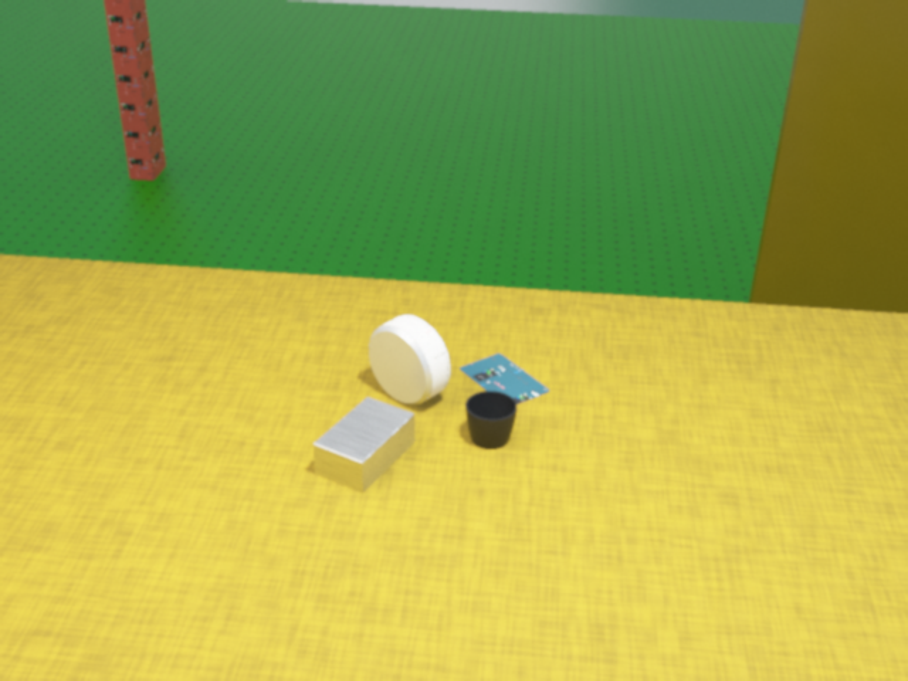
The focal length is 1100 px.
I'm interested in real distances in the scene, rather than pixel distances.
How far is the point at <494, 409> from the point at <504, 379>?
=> Approximately 0.083 m
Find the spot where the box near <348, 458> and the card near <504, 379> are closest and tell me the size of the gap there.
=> Approximately 0.109 m
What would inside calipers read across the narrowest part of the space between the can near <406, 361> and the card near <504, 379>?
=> Approximately 0.049 m
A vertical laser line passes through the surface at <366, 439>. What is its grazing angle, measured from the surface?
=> Approximately 90 degrees
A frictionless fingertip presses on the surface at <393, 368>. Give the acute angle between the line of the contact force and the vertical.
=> Approximately 90 degrees
